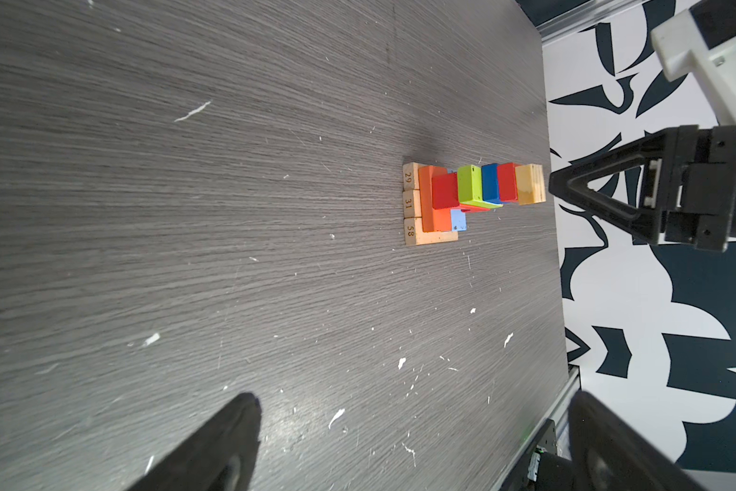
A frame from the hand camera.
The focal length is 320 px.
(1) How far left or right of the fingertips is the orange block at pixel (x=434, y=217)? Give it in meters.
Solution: 0.03 m right
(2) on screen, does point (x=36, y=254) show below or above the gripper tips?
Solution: above
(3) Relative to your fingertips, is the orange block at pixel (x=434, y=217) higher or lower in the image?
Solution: higher
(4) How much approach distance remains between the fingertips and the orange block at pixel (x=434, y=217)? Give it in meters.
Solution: 0.21 m
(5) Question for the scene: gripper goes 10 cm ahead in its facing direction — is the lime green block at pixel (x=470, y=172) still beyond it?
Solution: yes
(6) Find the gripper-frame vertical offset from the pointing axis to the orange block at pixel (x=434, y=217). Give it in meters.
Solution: 0.04 m down
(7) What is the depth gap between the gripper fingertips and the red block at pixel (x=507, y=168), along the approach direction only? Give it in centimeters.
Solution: 20 cm
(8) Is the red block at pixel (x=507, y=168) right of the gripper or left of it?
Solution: right
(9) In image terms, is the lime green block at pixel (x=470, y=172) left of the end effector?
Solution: no
